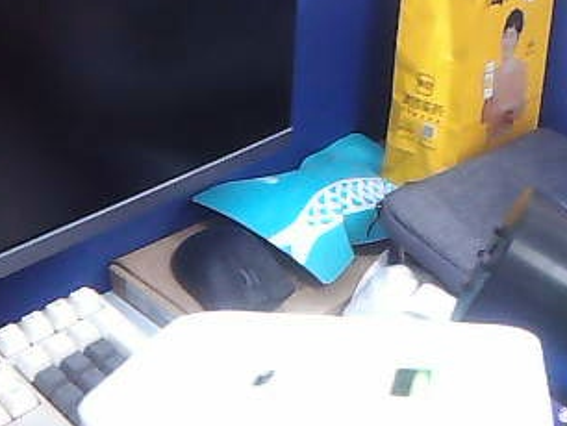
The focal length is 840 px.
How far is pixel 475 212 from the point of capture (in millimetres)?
699

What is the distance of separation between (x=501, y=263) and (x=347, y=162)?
0.604 meters

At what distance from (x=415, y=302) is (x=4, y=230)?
29.7 cm

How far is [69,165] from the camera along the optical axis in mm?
497

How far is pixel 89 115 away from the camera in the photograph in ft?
1.616

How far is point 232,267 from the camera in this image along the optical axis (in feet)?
2.290

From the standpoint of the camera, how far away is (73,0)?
1.479 ft

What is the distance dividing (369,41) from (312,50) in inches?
3.30

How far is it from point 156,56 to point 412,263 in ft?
0.944

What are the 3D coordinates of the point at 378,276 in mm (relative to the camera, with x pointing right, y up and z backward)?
(77, -52, -679)

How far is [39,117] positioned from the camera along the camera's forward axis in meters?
0.469

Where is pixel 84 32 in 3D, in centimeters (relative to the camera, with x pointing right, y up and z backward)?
(-10.4, 9.6, -46.5)

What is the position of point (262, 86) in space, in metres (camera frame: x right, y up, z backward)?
(-0.015, 0.088, -0.590)

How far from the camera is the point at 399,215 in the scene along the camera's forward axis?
0.685 metres

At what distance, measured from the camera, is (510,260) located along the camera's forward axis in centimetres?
25.7

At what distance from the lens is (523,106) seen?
84.3 centimetres
